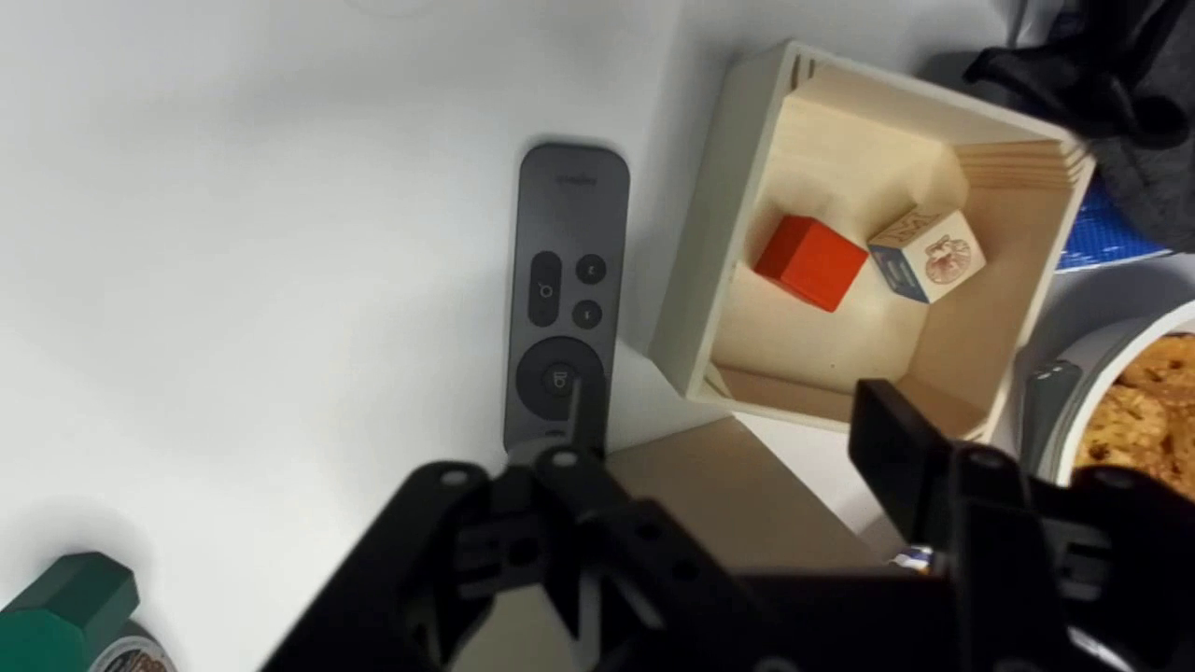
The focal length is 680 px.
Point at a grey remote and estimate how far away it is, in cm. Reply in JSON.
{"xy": [574, 178], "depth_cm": 28.7}
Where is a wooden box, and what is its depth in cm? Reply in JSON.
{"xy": [844, 143], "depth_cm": 30.4}
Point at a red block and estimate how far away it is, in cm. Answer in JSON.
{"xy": [810, 262], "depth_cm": 28.4}
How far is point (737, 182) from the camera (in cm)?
25.2
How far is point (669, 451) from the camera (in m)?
0.305
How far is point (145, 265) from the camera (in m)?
0.270
